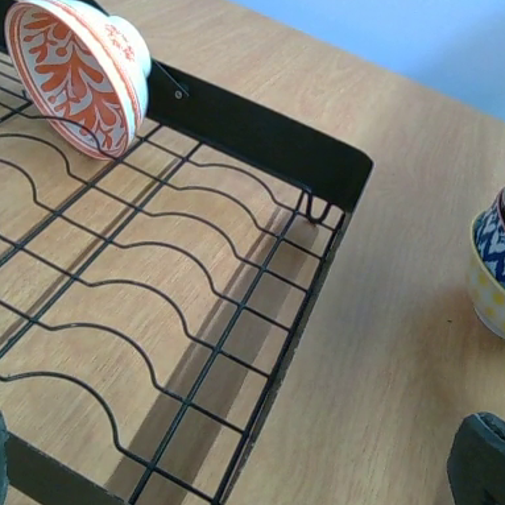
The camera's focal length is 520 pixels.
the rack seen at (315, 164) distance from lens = 0.395 meters
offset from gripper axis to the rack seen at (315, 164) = 0.064 meters to the right / 0.036 meters down
